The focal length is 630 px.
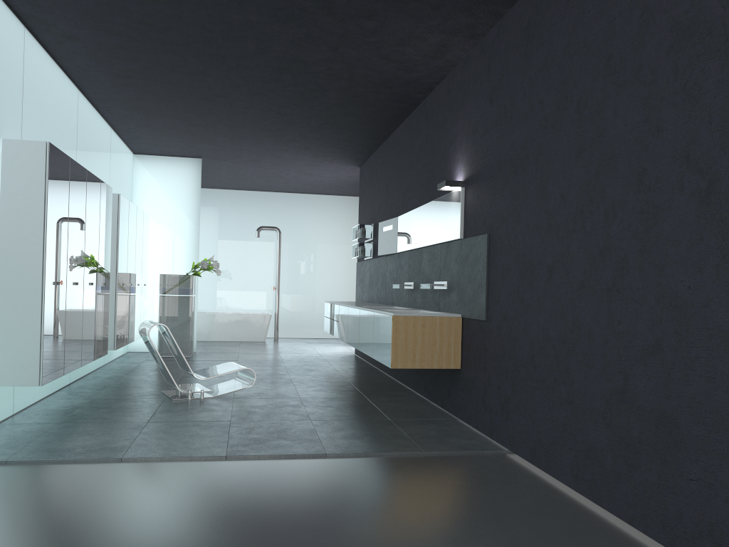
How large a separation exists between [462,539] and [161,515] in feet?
5.62

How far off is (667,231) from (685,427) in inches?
40.1

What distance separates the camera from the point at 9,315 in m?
5.66

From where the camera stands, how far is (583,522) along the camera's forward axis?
146 inches

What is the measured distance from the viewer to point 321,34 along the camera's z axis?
616cm

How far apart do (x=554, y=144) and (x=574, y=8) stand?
3.02ft

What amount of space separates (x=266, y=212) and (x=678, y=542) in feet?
46.2

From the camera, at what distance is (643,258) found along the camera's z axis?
3.55 metres

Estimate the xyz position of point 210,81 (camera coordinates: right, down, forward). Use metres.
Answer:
(-1.87, -2.50, 7.67)

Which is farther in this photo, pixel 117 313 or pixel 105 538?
pixel 117 313

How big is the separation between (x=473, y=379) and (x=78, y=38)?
17.2 ft

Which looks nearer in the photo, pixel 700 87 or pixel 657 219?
pixel 700 87

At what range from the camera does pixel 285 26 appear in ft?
19.7

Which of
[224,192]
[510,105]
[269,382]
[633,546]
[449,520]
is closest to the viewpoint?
[633,546]

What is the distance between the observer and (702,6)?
10.3 feet

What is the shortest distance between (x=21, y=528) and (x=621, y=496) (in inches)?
132

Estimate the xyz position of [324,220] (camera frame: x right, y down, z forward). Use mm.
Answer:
(-1054, -1751, 16546)

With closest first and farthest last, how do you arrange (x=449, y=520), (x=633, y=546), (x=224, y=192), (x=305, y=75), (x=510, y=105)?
(x=633, y=546)
(x=449, y=520)
(x=510, y=105)
(x=305, y=75)
(x=224, y=192)

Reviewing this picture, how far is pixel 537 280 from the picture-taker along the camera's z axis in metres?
4.84

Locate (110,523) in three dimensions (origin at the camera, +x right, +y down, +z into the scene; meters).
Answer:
(-1.40, 1.30, 3.49)

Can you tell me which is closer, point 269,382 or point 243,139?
point 269,382

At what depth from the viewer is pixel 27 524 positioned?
3437 mm

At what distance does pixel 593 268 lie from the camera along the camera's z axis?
13.3 ft
